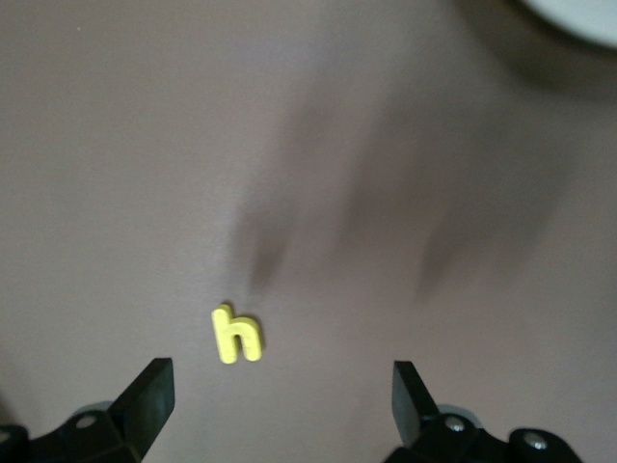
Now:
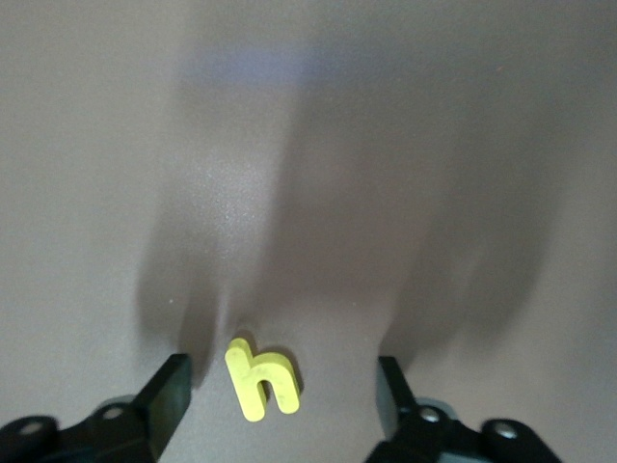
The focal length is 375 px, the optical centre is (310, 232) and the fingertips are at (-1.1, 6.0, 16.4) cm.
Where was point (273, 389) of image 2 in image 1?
[243, 341]
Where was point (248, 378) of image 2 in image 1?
[226, 332]
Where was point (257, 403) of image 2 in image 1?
[231, 350]
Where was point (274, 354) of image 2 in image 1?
[247, 318]
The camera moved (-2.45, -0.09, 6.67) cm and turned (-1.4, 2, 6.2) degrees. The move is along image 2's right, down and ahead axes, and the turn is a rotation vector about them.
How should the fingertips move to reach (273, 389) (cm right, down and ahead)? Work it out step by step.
In image 1: (243, 341)
Lens distortion: small
Corrected for the turn = (243, 341) rotated by (1.4, -2, -6.2) degrees = (242, 339)
Shift in y = 339 - 389 = -50 px
Pixels from centre = 339 - 232 = 107 px
Depth = (focal length * move down - pixels from centre * move ahead) / shift = (375 * (-0.09) - 107 * 6.67) / (-50) = (-33.75 - 713.69) / (-50) = -747.44 / (-50) = 14.9 cm
Right of the camera = (x - centre x) * depth / focal length = (273 - 310) * 14.9 / 375 = -1.5 cm
Down from the camera = (y - centre y) * depth / focal length = (389 - 232) * 14.9 / 375 = 6.2 cm
From the fingertips = (right, down, depth) - fingertips = (-1.5, 6.2, 14.9) - (-1.1, 6.0, 16.4) = (-0.4, 0.2, -1.5) cm
Between the fingers? yes
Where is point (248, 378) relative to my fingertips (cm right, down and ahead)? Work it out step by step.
In image 1: (226, 332)
Lens distortion: small
Corrected for the turn = (226, 332) rotated by (1.4, -2, -6.2) degrees = (224, 332)
Shift in y = 332 - 378 = -46 px
Pixels from centre = 332 - 232 = 100 px
Depth = (focal length * move down - pixels from centre * move ahead) / shift = (375 * (-0.09) - 100 * 6.67) / (-46) = (-33.75 - 667) / (-46) = -700.75 / (-46) = 15.2 cm
Right of the camera = (x - centre x) * depth / focal length = (248 - 310) * 15.2 / 375 = -2.5 cm
Down from the camera = (y - centre y) * depth / focal length = (378 - 232) * 15.2 / 375 = 5.9 cm
From the fingertips = (right, down, depth) - fingertips = (-2.5, 5.9, 15.2) - (-1.1, 6.0, 16.4) = (-1.4, -0.1, -1.2) cm
Between the fingers? yes
